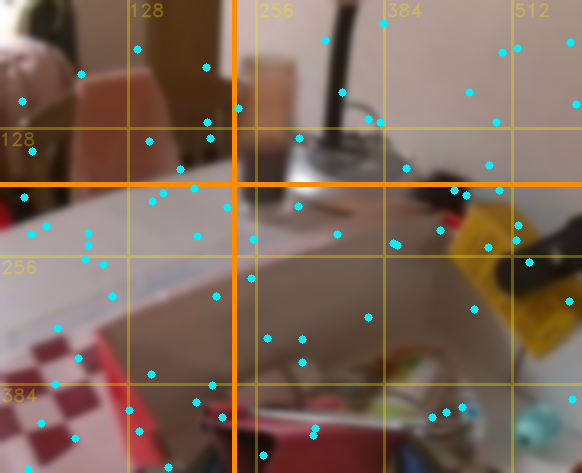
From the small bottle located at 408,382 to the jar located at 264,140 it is 13 inches.
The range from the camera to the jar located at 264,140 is 22 inches.
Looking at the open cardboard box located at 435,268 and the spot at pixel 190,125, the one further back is the spot at pixel 190,125.
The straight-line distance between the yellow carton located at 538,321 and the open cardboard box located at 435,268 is 8 inches.
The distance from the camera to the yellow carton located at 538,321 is 9 inches.
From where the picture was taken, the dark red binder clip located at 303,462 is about 5 inches away.
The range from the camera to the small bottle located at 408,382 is 13 inches.
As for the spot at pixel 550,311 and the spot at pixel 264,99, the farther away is the spot at pixel 264,99.
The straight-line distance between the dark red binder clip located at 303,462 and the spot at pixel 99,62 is 84 inches.
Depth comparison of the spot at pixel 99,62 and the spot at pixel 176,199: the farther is the spot at pixel 99,62.
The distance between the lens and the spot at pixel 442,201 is 24 inches.
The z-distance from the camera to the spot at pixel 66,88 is 69 inches.
